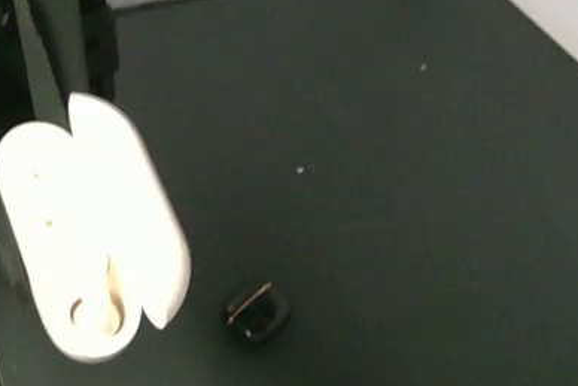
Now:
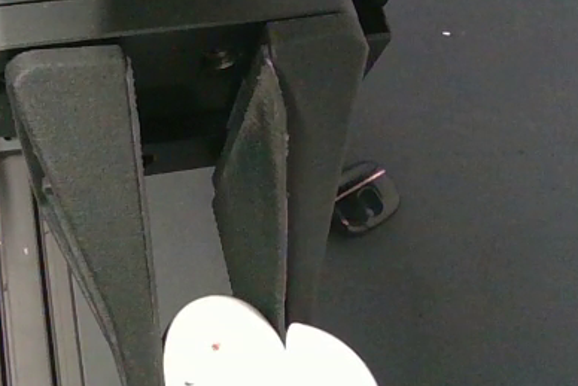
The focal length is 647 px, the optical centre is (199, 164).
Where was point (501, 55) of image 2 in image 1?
[347, 177]
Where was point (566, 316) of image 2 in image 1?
[463, 373]
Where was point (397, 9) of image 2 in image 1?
[255, 160]
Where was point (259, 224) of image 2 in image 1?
moved
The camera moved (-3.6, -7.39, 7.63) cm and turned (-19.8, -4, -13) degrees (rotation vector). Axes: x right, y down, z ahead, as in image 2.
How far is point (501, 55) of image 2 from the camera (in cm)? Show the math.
Same point in image 1: (347, 177)
Lens distortion: small
With the camera's turn undone = (347, 177) rotated by (19.8, 4, 13) degrees = (423, -13)
Parallax in x = 423 − 501 = -78 px
Pixels from centre = 423 − 199 = 224 px
Depth = (focal length × move right − pixels from centre × move ahead) / parallax = (647 × (-3.6) − 224 × 7.63) / (-78) = (-2329.2 − 1709.12) / (-78) = -4038.32 / (-78) = 51.8 cm
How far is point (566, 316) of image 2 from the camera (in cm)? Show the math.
Same point in image 1: (463, 373)
Lens distortion: small
With the camera's turn undone = (463, 373) rotated by (19.8, 4, 13) degrees = (471, 203)
Parallax in y = 203 − 316 = -113 px
Pixels from centre = 203 − 164 = 39 px
Depth = (focal length × move down − pixels from centre × move ahead) / parallax = (647 × (-7.39) − 39 × 7.63) / (-113) = (-4781.33 − 297.57) / (-113) = -5078.9 / (-113) = 44.9 cm
